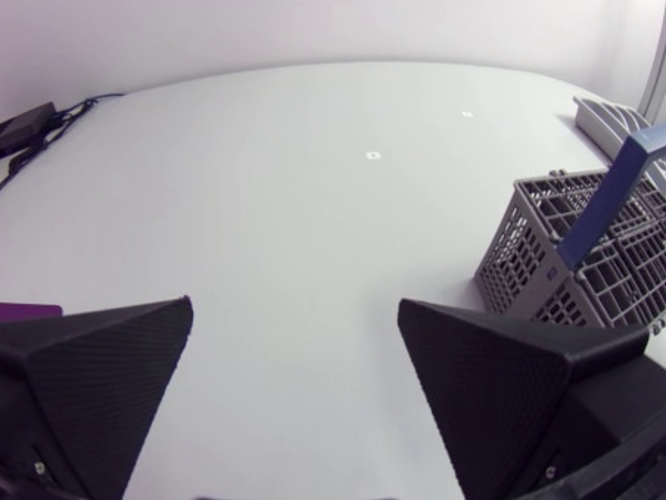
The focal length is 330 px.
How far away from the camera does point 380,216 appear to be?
1.190 ft

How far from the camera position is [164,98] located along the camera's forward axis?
574 millimetres

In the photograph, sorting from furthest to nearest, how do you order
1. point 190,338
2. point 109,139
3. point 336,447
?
point 109,139, point 190,338, point 336,447

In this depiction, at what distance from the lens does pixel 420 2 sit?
58.4cm

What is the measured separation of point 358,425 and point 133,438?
0.196 m

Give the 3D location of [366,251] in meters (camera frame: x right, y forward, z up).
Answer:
(0.033, 0.331, -0.002)

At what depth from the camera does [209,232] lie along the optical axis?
34.4 centimetres

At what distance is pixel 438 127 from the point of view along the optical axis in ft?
1.595

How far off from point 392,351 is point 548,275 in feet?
0.449

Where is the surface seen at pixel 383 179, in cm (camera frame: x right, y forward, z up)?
(6.3, 40.2, 8.6)

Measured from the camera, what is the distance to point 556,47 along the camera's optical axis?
0.687 metres

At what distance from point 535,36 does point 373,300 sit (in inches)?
35.38

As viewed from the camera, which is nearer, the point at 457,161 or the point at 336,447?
the point at 336,447

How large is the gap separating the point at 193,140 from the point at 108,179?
14.6 centimetres

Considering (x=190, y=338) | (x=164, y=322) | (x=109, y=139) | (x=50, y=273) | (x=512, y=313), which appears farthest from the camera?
(x=109, y=139)

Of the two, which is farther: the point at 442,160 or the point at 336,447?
the point at 442,160

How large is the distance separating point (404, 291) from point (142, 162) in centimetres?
40.8

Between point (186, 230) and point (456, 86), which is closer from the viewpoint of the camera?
point (186, 230)

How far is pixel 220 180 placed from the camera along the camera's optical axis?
15.70 inches

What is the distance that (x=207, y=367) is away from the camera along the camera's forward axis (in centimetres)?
25.0

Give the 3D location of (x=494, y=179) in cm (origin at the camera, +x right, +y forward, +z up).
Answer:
(22.1, 40.9, 9.1)

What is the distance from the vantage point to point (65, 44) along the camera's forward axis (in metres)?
0.468

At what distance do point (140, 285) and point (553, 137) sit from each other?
0.677 m
